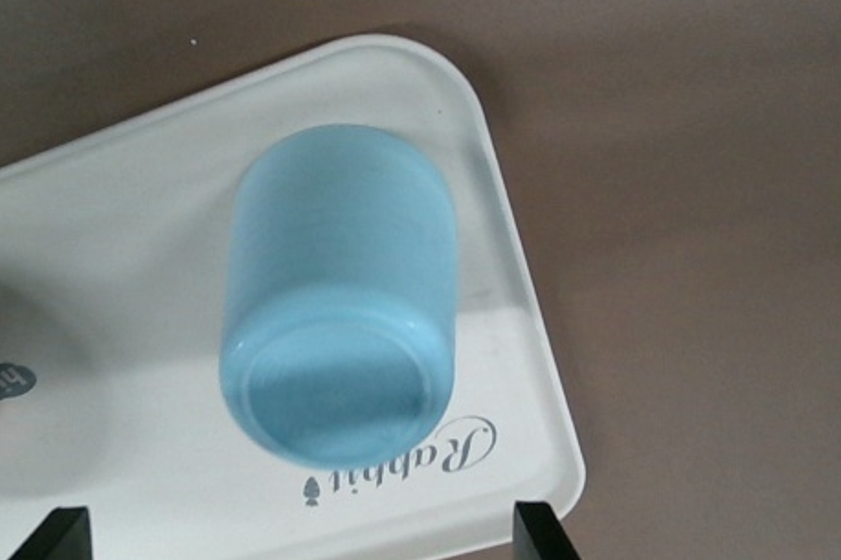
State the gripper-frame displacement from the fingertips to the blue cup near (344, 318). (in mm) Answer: right: 9, up: 47, back: 1
